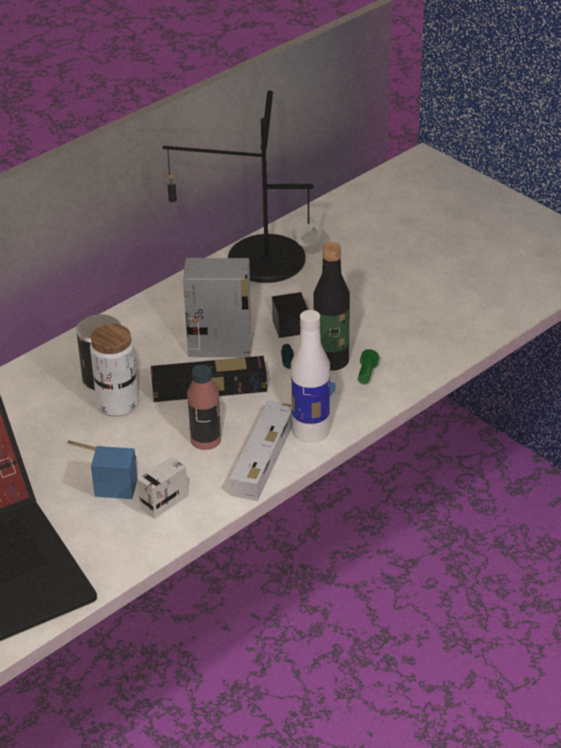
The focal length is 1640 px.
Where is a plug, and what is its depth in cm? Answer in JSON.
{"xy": [287, 355], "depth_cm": 273.4}
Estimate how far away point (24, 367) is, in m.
2.76
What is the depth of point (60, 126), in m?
4.53
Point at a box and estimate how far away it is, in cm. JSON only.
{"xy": [223, 376], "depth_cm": 266.2}
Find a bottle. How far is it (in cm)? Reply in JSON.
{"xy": [204, 410], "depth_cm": 253.4}
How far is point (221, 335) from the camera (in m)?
2.74
